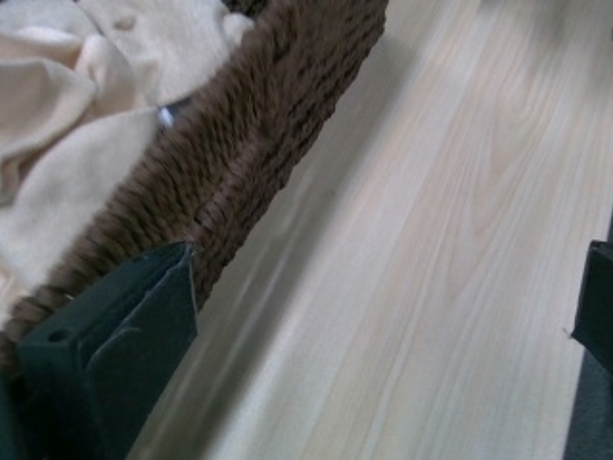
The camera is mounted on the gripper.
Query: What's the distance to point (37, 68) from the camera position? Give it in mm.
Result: 167
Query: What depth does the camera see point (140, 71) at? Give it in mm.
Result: 221
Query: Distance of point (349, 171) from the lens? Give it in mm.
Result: 227
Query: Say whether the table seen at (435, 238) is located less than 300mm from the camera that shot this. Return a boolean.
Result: true
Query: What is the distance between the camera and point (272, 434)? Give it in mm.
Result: 176
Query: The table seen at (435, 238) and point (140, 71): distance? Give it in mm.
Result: 175
